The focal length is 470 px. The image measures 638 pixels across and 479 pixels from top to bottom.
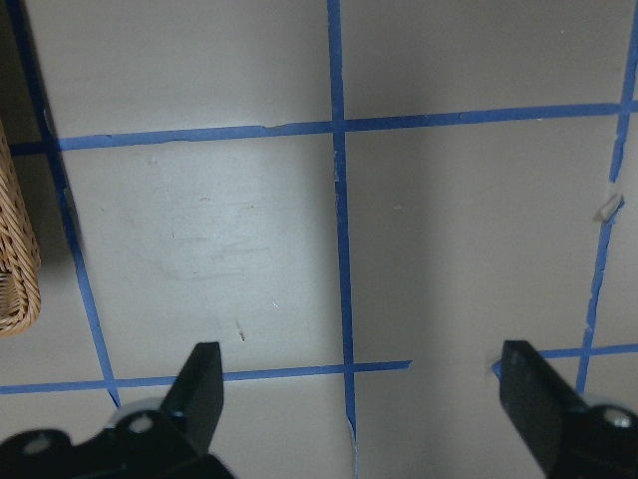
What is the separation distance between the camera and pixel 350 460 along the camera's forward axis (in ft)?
1.667

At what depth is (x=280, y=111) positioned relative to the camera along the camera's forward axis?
37.9cm

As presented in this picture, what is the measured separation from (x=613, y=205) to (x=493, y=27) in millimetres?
192

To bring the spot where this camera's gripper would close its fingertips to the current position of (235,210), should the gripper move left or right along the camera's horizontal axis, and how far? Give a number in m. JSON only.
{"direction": "left", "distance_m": 0.091}

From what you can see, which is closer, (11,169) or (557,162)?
(11,169)

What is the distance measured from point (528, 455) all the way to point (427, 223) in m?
0.303

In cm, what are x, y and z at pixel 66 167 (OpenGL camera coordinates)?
(-21.8, 5.9, -38.8)

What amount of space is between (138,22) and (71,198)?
0.513ft

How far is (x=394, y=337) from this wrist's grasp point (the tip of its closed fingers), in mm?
308

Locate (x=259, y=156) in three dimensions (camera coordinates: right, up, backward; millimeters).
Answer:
(-56, 68, -391)

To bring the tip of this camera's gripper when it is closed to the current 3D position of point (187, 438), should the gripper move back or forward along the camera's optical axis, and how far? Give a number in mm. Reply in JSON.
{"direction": "back", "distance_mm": 52}

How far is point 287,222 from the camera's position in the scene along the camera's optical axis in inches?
16.22

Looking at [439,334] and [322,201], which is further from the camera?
[439,334]

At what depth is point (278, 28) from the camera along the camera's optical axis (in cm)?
35.8

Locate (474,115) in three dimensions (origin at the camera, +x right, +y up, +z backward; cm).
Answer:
(12.2, 10.1, -38.6)

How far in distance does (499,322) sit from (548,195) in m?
0.131

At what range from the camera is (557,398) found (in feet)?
0.358

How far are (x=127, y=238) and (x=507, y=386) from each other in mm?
360

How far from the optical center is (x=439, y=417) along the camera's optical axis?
49.2 cm

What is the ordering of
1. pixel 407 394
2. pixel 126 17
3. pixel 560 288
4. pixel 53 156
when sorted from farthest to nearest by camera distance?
1. pixel 407 394
2. pixel 560 288
3. pixel 53 156
4. pixel 126 17

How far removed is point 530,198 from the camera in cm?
41.2

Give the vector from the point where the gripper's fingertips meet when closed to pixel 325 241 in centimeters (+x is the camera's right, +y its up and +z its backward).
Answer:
(-1.3, 3.5, -26.0)

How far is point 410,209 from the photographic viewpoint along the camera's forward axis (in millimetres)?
412

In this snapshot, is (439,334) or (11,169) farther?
(439,334)

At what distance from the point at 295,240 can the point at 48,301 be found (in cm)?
23.7

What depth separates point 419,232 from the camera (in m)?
0.419

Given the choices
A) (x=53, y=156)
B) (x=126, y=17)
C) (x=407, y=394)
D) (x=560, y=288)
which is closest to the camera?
(x=126, y=17)
